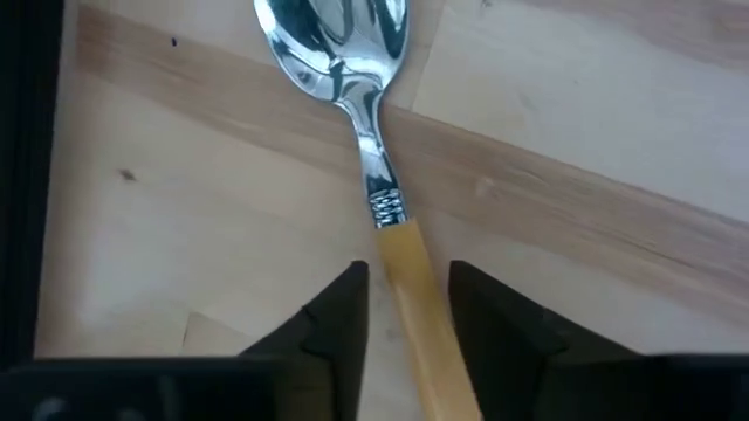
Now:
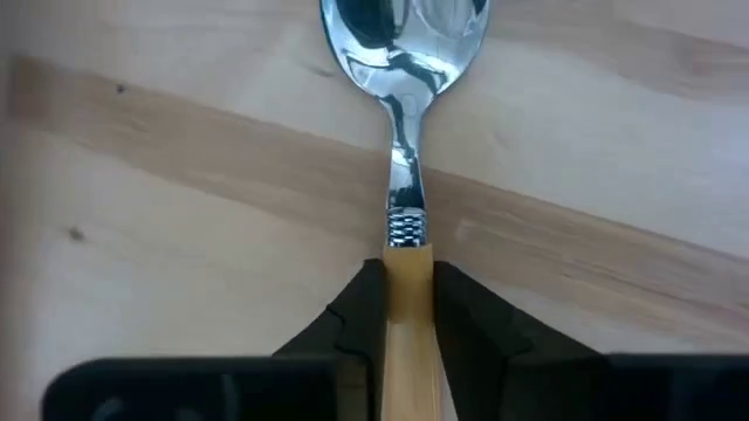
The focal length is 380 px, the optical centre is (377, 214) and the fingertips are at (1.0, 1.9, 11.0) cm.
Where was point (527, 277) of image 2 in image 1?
[546, 237]
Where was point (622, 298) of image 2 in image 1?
[641, 262]
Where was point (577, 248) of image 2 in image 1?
[595, 211]
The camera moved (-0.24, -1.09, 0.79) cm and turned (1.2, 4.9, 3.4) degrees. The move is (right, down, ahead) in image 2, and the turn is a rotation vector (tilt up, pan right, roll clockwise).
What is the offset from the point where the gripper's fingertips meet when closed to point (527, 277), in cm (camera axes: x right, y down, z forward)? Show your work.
In image 1: (546, 237)
Lens distortion: small
With the camera's turn undone = (546, 237) rotated by (-1.2, -4.9, -3.4) degrees = (510, 235)
Parallax in y = 235 − 277 = -42 px
Pixels from centre = 235 − 214 = 21 px
Depth = (focal length × move down − pixels from centre × move ahead) / parallax = (380 × (-1.09) − 21 × 0.79) / (-42) = (-414.2 − 16.59) / (-42) = -430.79 / (-42) = 10.3 cm
Right of the camera = (x − centre x) × depth / focal length = (527 − 377) × 10.3 / 380 = 4.1 cm
Down from the camera = (y − centre y) × depth / focal length = (277 − 214) × 10.3 / 380 = 1.7 cm
Offset = (right, down, depth) − fingertips = (4.1, 1.7, 10.3) − (1.0, 1.9, 11.0) = (3.1, -0.2, -0.7) cm
Between the fingers? maybe
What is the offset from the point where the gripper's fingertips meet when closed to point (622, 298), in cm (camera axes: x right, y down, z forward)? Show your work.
In image 1: (641, 262)
Lens distortion: small
With the camera's turn undone = (641, 262) rotated by (-1.2, -4.9, -3.4) degrees = (598, 253)
Parallax in y = 253 − 298 = -45 px
Pixels from centre = 253 − 214 = 39 px
Depth = (focal length × move down − pixels from centre × move ahead) / parallax = (380 × (-1.09) − 39 × 0.79) / (-45) = (-414.2 − 30.81) / (-45) = -445.01 / (-45) = 9.9 cm
Right of the camera = (x − centre x) × depth / focal length = (622 − 377) × 9.9 / 380 = 6.4 cm
Down from the camera = (y − centre y) × depth / focal length = (298 − 214) × 9.9 / 380 = 2.2 cm
Offset = (right, down, depth) − fingertips = (6.4, 2.2, 9.9) − (1.0, 1.9, 11.0) = (5.4, 0.3, -1.1) cm
Between the fingers? no
